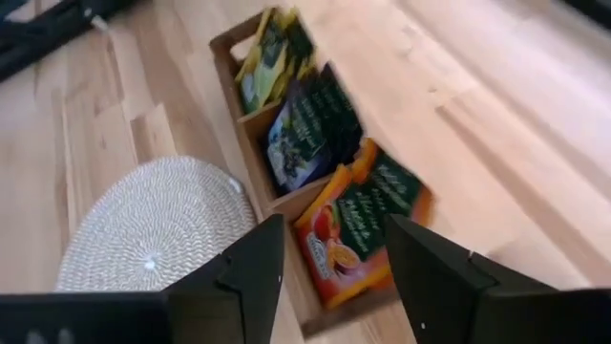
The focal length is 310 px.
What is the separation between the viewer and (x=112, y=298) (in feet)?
0.113

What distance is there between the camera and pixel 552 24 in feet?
0.834

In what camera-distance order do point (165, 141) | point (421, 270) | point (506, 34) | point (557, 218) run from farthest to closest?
1. point (165, 141)
2. point (506, 34)
3. point (557, 218)
4. point (421, 270)

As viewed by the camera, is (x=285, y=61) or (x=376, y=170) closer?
(x=376, y=170)

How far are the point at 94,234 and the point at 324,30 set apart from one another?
0.305 metres

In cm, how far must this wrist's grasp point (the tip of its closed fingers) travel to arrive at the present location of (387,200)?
6.5

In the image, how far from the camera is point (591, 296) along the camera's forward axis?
3.7 cm

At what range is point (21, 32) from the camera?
431 mm

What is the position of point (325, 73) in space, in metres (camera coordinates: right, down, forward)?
(0.011, -0.068, 0.211)

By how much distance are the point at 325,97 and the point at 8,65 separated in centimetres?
52.5

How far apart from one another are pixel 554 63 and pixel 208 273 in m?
0.296

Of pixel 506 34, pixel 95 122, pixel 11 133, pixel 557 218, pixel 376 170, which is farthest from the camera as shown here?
pixel 11 133

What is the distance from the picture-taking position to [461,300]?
0.204 feet

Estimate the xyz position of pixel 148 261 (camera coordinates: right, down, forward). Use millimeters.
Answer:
(-137, 76, 263)

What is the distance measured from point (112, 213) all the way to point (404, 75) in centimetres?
30.2

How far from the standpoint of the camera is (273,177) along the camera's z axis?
9.18 inches

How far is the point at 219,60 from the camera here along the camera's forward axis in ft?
0.899

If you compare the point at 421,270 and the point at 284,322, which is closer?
the point at 421,270

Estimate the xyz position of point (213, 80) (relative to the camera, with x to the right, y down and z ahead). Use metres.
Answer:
(-0.105, -0.101, 0.340)

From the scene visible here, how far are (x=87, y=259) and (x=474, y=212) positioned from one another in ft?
1.081

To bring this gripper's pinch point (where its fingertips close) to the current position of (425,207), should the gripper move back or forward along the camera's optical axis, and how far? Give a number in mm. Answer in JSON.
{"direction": "forward", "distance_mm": 37}

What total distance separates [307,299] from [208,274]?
0.417 feet

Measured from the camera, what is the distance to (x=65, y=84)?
0.415m

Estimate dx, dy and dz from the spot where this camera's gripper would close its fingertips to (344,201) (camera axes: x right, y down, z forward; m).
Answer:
(0.011, -0.001, 0.079)

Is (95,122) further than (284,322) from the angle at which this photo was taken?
Yes

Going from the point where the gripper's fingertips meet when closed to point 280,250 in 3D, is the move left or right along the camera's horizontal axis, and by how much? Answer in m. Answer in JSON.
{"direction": "left", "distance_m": 0.019}

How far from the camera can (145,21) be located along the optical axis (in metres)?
0.426
